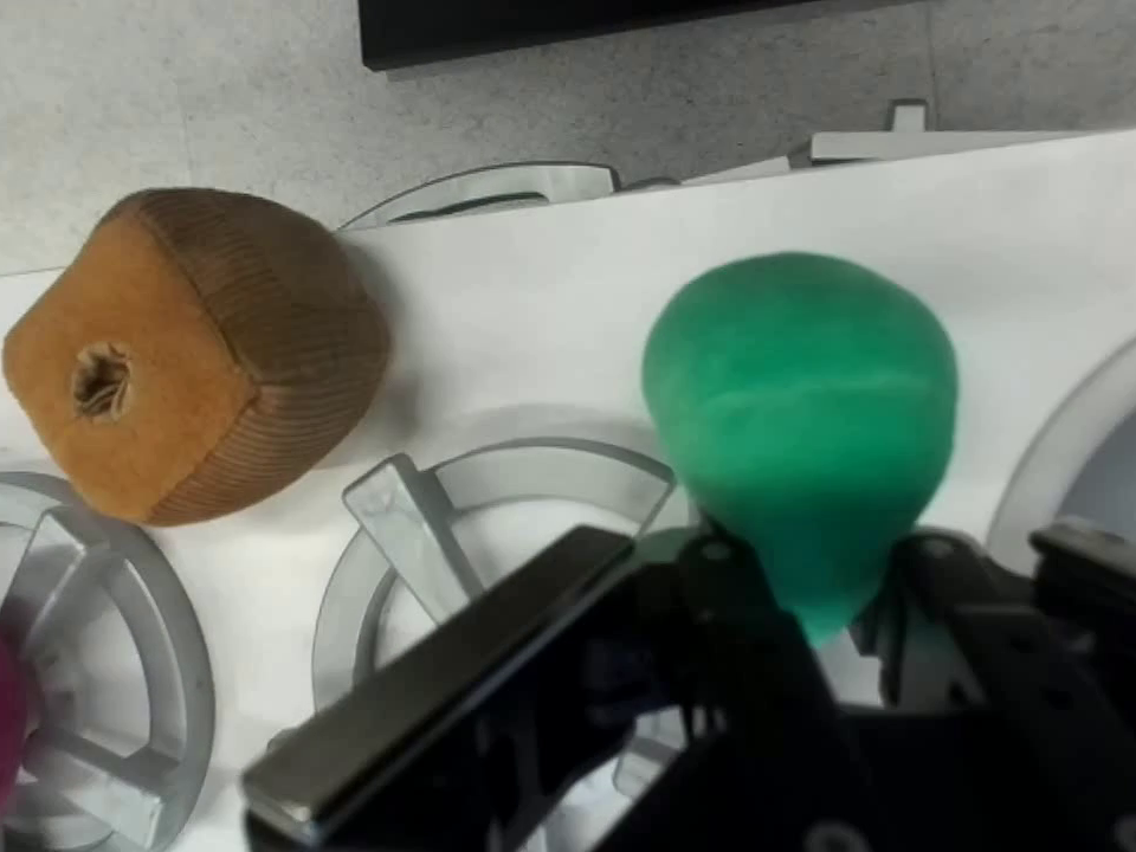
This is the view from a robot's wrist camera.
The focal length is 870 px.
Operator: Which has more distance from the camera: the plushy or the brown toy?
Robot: the brown toy
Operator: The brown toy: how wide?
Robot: around 86mm
